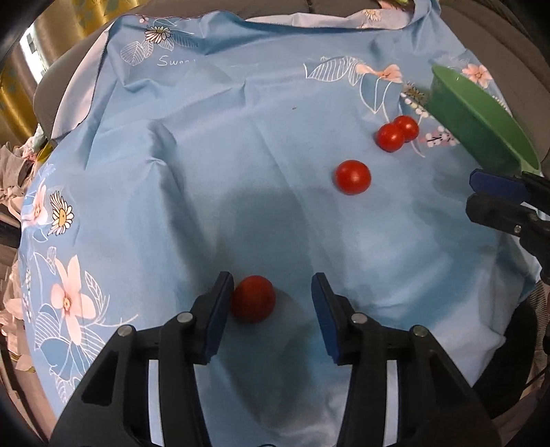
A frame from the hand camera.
Operator: From the camera, how far is pixel 217,365? Roughly is fine.
Robot: Relative to the camera, pixel 217,365 sits at a depth of 109 millimeters.
Operator: whats closer to the camera pixel 319,142 or pixel 151,347
Robot: Between pixel 319,142 and pixel 151,347, the lens is nearest to pixel 151,347.
Operator: Given pixel 253,298 and pixel 105,149, return the one closer to the camera.
Robot: Of pixel 253,298 and pixel 105,149, the one in front from the camera's view is pixel 253,298.
Operator: How far is pixel 217,95 from where the picture was taken? Roughly is fine.
Robot: In this image, the depth of pixel 217,95 is roughly 192 millimeters.
Operator: Could you work out the distance between pixel 319,142 and pixel 217,95? Roughly is fine.
Robot: Straight-line distance, pixel 319,142 to pixel 217,95: 122 millimeters.
Operator: In this picture, how far from the camera is pixel 362,155? Roughly is fine.
Robot: The distance from the camera to pixel 362,155 is 181 millimeters.
